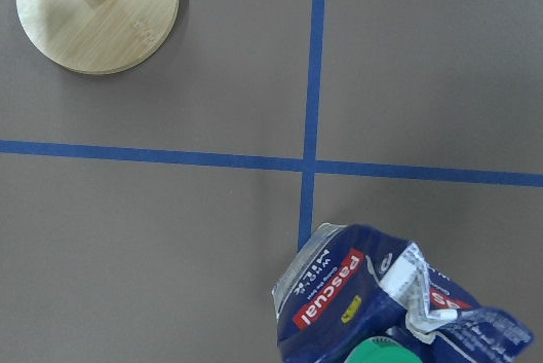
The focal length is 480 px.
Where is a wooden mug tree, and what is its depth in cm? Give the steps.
Location: (99, 8)
Opposite edges: (17, 11), (177, 11)
Size in the image = 177 - 17 = 160 px
True size ≈ 12.2 cm
Depth = focal length * true size / size in the image = 480 * 12.2 / 160 = 36.6 cm
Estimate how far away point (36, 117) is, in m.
0.38
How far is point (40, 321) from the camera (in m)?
0.37
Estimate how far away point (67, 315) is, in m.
0.37
